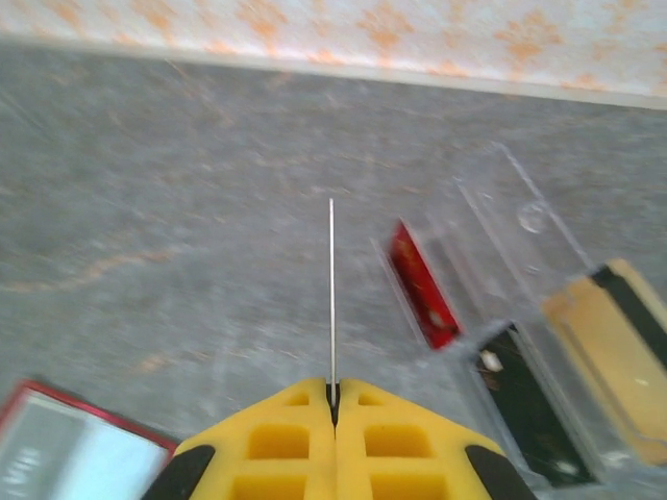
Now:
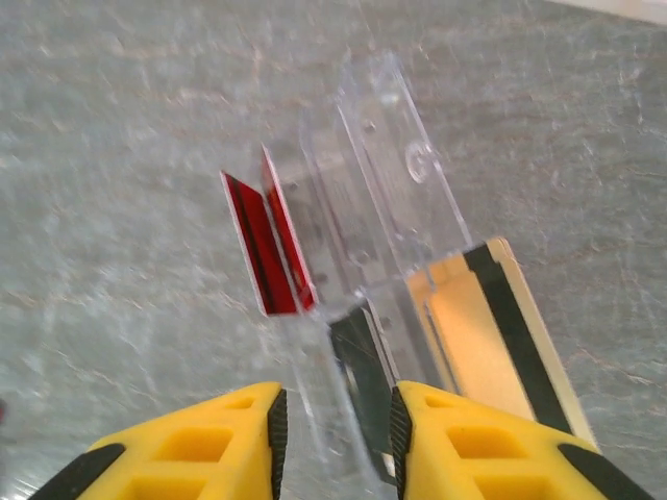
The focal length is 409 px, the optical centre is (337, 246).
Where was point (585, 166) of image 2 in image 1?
[650, 220]
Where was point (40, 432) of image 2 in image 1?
hidden
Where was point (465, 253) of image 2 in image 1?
[591, 275]
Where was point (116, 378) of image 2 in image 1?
hidden
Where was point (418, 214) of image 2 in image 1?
[538, 255]
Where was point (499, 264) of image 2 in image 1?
[623, 277]
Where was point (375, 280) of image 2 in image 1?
[511, 310]
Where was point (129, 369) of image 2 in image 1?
hidden
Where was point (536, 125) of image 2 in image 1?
[601, 192]
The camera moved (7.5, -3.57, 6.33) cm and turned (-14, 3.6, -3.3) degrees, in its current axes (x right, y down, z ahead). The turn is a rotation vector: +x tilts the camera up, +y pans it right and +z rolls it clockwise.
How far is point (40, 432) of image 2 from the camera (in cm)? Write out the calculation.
Same point in image 1: hidden, so can't triangulate
Depth ≈ 25.6 cm
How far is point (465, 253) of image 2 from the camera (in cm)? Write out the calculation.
Same point in image 1: (591, 275)
Lens distortion: small
Without the rotation = (591, 275) rotated by (14, -3.6, 3.3) degrees = (559, 189)
Shift in x = 559 − 465 = 94 px
Pixels from centre = 559 − 337 = 222 px
Depth = (focal length × move right − pixels from centre × move ahead) ÷ shift = (409 × 7.5 − 222 × 6.33) ÷ 94 = (3067.5 − 1405.26) ÷ 94 = 1662.24 ÷ 94 = 17.7 cm
